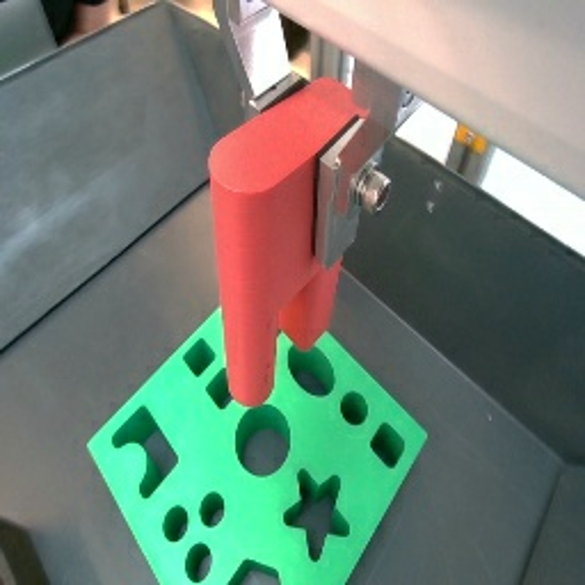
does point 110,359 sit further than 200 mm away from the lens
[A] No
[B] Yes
B
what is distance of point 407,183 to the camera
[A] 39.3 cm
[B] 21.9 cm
A
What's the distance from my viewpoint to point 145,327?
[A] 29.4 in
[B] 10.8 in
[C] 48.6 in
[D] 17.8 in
D
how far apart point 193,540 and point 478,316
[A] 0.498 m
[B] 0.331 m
B
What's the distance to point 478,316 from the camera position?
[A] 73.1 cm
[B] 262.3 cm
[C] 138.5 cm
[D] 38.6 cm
D
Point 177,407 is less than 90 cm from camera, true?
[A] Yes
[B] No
A
